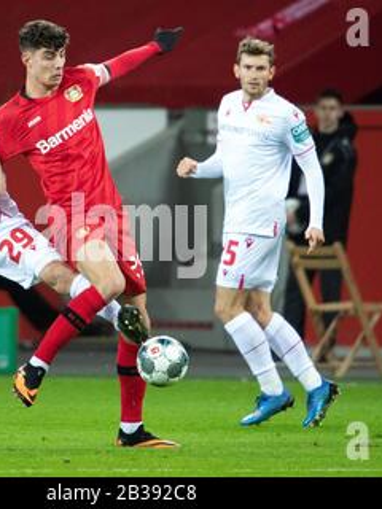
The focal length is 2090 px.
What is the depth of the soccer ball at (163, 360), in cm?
1110.2
